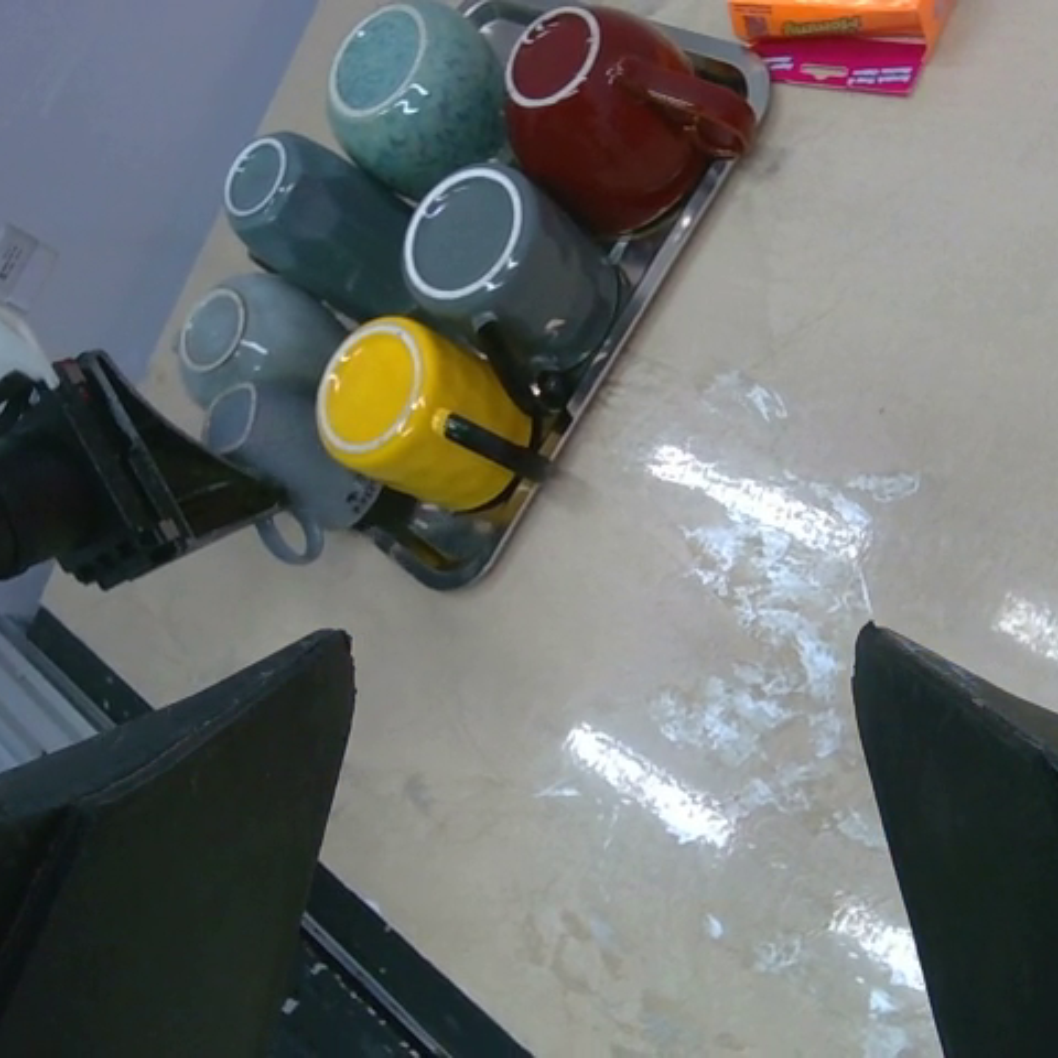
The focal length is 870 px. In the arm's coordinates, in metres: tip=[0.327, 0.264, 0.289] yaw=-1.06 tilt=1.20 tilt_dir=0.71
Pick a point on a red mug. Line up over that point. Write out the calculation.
Red mug: pixel (618, 131)
Going straight down, the gripper lands at: (882, 732)
Gap right in the picture: about -0.091 m
Gap up in the picture: about 0.298 m
Picture right, in the arm's axes = (cos(yaw), sin(yaw)) = (cos(-1.06), sin(-1.06)) = (0.489, -0.872)
Picture up, in the arm's axes = (-sin(yaw), cos(yaw)) = (0.872, 0.489)
Move = gap right * picture right + gap up * picture up = -0.091 * (0.489, -0.872) + 0.298 * (0.872, 0.489) = (0.215, 0.225) m
Goal = tip + move = (0.327, 0.264) + (0.215, 0.225) = (0.542, 0.489) m
Distance to move = sqrt(0.215^2 + 0.225^2) = 0.311 m
Lined up already (within 0.02 m)? 0.311 >= 0.02, so no
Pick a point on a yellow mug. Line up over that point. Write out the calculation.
Yellow mug: pixel (417, 413)
Going straight down, the gripper lands at: (882, 732)
Gap right in the picture: about -0.191 m
Gap up in the picture: about 0.153 m
Picture right, in the arm's axes = (cos(yaw), sin(yaw)) = (cos(-1.06), sin(-1.06)) = (0.489, -0.872)
Picture up, in the arm's axes = (-sin(yaw), cos(yaw)) = (0.872, 0.489)
Move = gap right * picture right + gap up * picture up = -0.191 * (0.489, -0.872) + 0.153 * (0.872, 0.489) = (0.040, 0.241) m
Goal = tip + move = (0.327, 0.264) + (0.040, 0.241) = (0.367, 0.505) m
Distance to move = sqrt(0.040^2 + 0.241^2) = 0.244 m
Lined up already (within 0.02 m)? 0.244 >= 0.02, so no
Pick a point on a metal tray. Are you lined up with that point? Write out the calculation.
Metal tray: pixel (446, 549)
Going straight down, the gripper lands at: (882, 732)
Gap right in the picture: about -0.237 m
Gap up in the picture: about 0.111 m
Picture right, in the arm's axes = (cos(yaw), sin(yaw)) = (cos(-1.06), sin(-1.06)) = (0.489, -0.872)
Picture up, in the arm's axes = (-sin(yaw), cos(yaw)) = (0.872, 0.489)
Move = gap right * picture right + gap up * picture up = -0.237 * (0.489, -0.872) + 0.111 * (0.872, 0.489) = (-0.019, 0.261) m
Goal = tip + move = (0.327, 0.264) + (-0.019, 0.261) = (0.308, 0.525) m
Distance to move = sqrt((-0.019)^2 + 0.261^2) = 0.262 m
Lined up (within 0.02 m)? 0.262 >= 0.02, so no
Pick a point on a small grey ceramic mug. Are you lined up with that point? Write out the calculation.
Small grey ceramic mug: pixel (261, 428)
Going straight down, the gripper lands at: (882, 732)
Gap right in the picture: about -0.290 m
Gap up in the picture: about 0.161 m
Picture right, in the arm's axes = (cos(yaw), sin(yaw)) = (cos(-1.06), sin(-1.06)) = (0.489, -0.872)
Picture up, in the arm's axes = (-sin(yaw), cos(yaw)) = (0.872, 0.489)
Move = gap right * picture right + gap up * picture up = -0.290 * (0.489, -0.872) + 0.161 * (0.872, 0.489) = (-0.001, 0.332) m
Goal = tip + move = (0.327, 0.264) + (-0.001, 0.332) = (0.326, 0.596) m
Distance to move = sqrt((-0.001)^2 + 0.332^2) = 0.332 m
Lined up (within 0.02 m)? 0.332 >= 0.02, so no
